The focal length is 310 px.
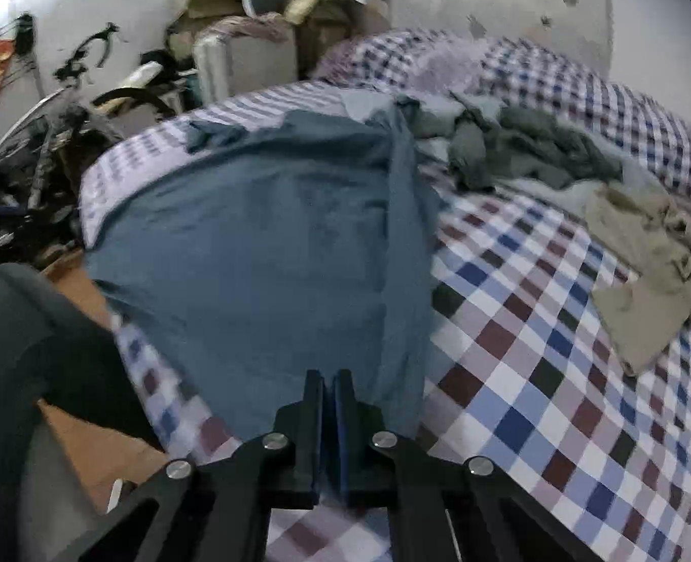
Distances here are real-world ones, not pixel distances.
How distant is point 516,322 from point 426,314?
79mm

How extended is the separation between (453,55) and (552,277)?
0.762 m

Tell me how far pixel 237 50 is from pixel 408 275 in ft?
4.321

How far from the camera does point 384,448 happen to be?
0.070 m

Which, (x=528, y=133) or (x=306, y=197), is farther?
(x=528, y=133)

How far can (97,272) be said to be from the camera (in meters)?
0.316

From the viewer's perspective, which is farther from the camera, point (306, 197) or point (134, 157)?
point (134, 157)

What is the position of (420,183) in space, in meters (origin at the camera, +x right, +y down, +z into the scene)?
(0.088, -0.113, 0.343)

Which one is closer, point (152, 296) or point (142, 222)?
point (152, 296)

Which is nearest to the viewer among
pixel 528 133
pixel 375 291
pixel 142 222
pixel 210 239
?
pixel 375 291

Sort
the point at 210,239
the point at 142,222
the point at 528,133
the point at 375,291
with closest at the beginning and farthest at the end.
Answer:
the point at 375,291 < the point at 210,239 < the point at 142,222 < the point at 528,133

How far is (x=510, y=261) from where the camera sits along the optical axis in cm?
28.0

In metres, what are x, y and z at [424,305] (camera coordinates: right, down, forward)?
(0.054, 0.016, 0.210)

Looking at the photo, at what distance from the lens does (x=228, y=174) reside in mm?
365

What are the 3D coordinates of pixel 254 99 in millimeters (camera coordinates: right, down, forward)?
(-260, -543, 784)

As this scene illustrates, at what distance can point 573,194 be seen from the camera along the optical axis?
36.8cm

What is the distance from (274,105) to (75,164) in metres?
1.172

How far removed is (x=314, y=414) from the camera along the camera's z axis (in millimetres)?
88

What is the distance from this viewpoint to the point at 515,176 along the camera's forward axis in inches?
16.31

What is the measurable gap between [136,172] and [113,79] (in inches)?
58.76

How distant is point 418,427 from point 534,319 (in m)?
0.137

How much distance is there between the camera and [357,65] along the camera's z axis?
85.8 centimetres

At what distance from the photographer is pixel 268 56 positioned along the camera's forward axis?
1094 millimetres
